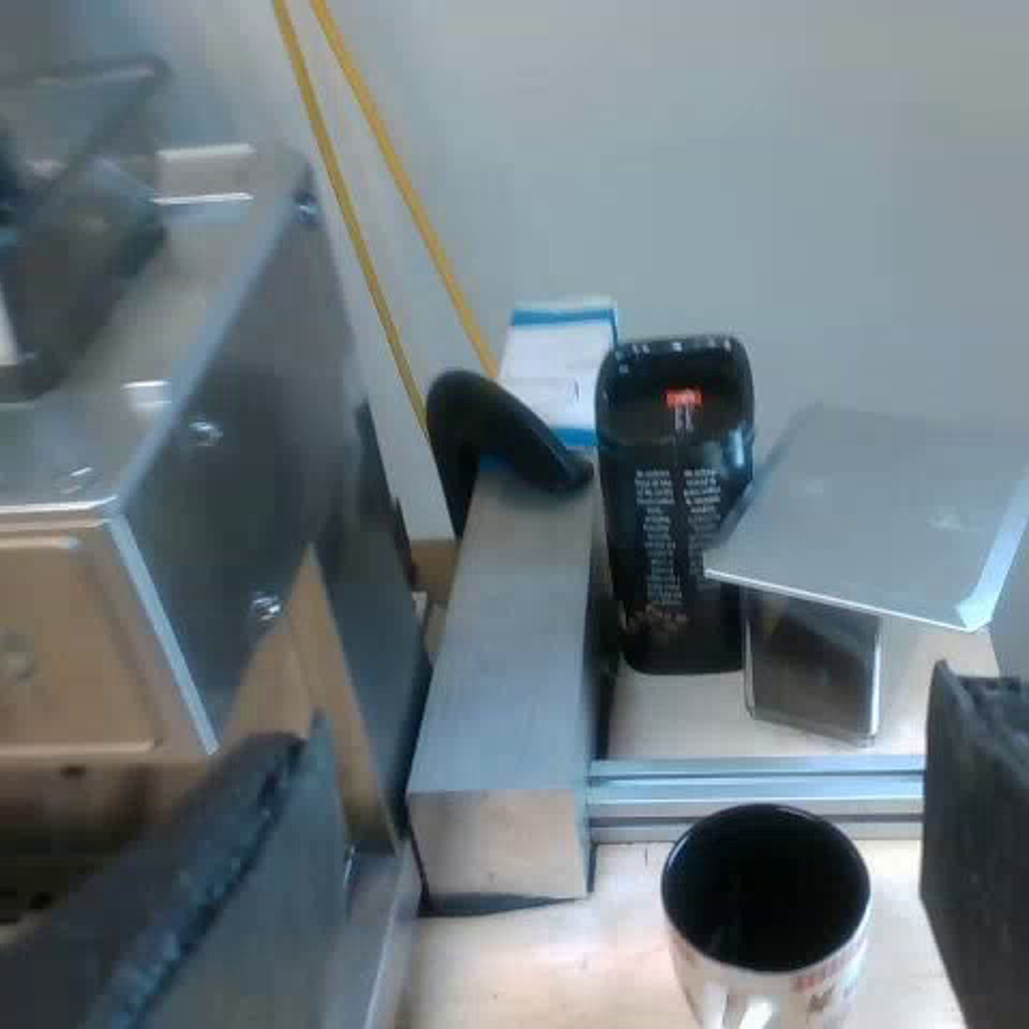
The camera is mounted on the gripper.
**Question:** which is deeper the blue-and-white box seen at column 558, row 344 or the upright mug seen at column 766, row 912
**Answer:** The blue-and-white box is the farther one.

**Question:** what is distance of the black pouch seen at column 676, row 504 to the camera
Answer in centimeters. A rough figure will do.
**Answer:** It's roughly 68cm from the lens.

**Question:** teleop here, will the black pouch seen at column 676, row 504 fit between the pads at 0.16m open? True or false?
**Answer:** True.

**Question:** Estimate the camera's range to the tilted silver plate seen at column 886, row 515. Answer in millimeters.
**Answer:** The depth is 649mm.

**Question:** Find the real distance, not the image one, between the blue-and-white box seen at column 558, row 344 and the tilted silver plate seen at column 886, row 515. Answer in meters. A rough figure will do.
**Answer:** Close to 0.34m.

